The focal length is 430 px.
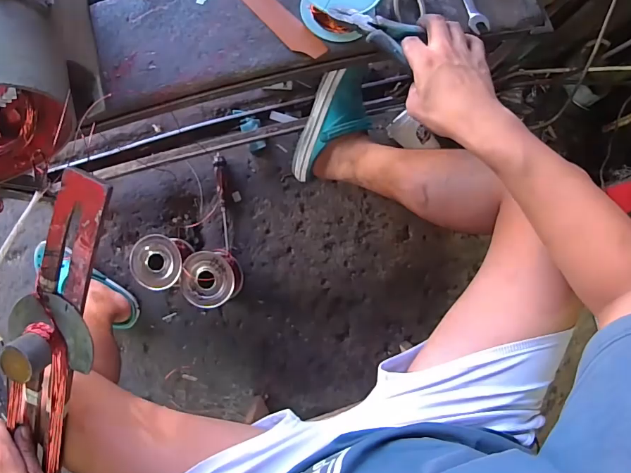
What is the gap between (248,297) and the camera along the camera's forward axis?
2.895ft

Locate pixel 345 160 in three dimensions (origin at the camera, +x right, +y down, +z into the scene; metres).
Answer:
(0.053, -0.132, 0.745)

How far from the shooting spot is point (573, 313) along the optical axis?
18.05 inches

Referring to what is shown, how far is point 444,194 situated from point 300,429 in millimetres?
370

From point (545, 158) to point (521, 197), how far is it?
0.142 feet

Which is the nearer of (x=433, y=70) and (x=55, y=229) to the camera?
(x=55, y=229)

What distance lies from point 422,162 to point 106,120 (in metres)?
0.449

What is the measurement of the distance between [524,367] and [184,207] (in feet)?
2.383

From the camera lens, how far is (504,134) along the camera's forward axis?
1.213ft

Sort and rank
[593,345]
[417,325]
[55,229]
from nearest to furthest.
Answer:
1. [593,345]
2. [55,229]
3. [417,325]

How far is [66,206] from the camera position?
349mm

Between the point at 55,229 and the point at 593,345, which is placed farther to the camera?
the point at 55,229

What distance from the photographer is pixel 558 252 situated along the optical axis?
36.2 centimetres

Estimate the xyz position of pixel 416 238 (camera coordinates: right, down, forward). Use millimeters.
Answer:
(211, 8, 895)

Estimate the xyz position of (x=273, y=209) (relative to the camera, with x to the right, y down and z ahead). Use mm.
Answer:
(-86, -55, 892)

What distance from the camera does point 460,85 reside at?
0.387m

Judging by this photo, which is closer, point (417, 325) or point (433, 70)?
point (433, 70)

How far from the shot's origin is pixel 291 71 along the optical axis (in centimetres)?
53.2

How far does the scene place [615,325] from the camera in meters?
0.299

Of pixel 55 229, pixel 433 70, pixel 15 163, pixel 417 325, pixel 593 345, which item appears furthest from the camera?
pixel 417 325

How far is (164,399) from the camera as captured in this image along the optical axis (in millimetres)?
858

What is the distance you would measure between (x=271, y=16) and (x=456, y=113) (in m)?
0.286

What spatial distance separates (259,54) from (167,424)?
0.471 m
